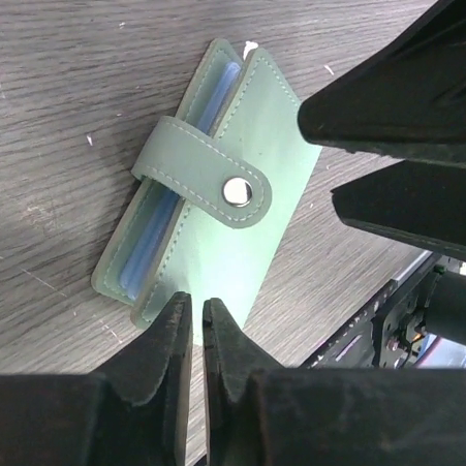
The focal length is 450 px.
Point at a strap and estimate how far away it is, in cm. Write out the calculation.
Position in the image: (182, 160)
Opposite edges: (146, 141), (269, 207)
Size in pixels = sqrt((269 - 146)**2 + (207 - 141)**2) = 140 px
Actual size ~ 4.5 cm
Distance from the camera = focal length * actual size / size in pixels = 450 * 4.5 / 140 = 14.5 cm
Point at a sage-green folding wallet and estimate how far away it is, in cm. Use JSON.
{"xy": [237, 169], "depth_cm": 14.2}
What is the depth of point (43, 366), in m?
0.151
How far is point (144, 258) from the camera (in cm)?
15.7
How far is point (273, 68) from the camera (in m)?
0.159
